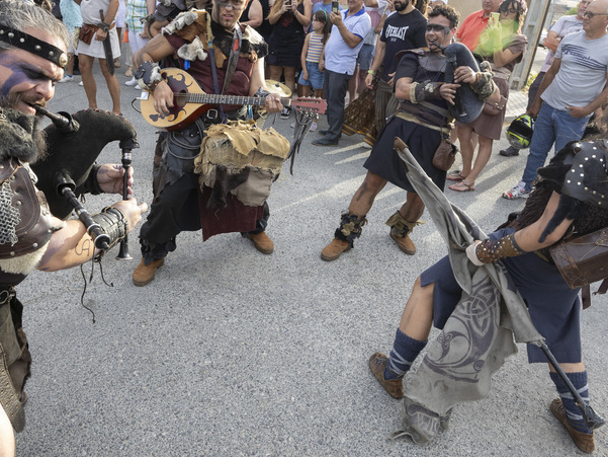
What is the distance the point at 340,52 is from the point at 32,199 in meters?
5.45

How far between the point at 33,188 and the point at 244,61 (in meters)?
2.20

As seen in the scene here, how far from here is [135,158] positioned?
5133 mm

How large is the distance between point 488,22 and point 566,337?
460cm

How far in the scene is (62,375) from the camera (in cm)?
261

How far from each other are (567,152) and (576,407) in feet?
4.10

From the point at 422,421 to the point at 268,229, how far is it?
7.07 ft

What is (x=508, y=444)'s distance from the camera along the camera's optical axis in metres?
2.71

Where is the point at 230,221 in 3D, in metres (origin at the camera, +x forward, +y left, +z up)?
(3.53, 0.51, 0.06)

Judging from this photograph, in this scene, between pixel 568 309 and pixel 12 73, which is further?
pixel 568 309

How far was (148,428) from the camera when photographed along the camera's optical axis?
243 cm

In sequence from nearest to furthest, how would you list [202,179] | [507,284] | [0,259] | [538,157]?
[0,259]
[507,284]
[202,179]
[538,157]

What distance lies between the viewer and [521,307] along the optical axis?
2410 mm

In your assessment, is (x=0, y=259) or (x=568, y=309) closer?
(x=0, y=259)

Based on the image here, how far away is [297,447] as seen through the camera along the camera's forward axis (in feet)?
8.15

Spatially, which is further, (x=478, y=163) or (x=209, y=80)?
(x=478, y=163)

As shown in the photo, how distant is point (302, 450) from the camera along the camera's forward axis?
247cm

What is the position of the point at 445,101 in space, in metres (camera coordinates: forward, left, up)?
(3.72, -0.97, 0.90)

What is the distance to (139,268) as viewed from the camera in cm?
339

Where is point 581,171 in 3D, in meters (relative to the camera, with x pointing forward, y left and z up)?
(2.11, -1.04, 0.23)

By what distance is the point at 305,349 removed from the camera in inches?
121

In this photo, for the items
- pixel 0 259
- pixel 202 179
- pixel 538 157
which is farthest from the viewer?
pixel 538 157

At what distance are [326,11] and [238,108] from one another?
388 centimetres
